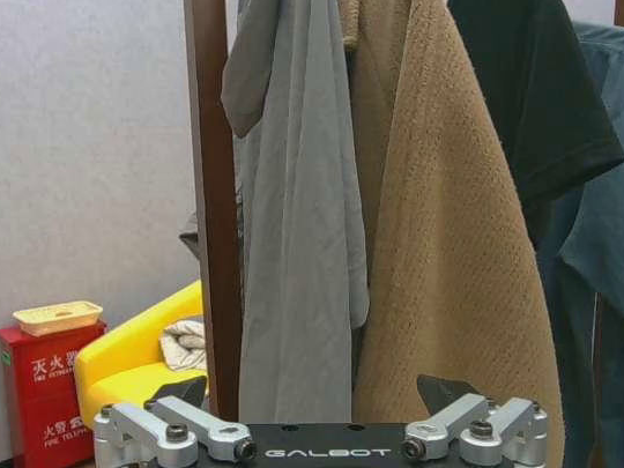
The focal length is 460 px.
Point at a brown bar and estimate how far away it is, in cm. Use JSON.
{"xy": [224, 253], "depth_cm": 49.3}
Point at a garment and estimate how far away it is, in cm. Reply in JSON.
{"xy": [286, 91], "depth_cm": 36.5}
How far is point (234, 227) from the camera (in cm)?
49.1
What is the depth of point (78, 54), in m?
1.831
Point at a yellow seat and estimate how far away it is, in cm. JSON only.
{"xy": [119, 369], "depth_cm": 177.1}
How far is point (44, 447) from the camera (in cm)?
171.5
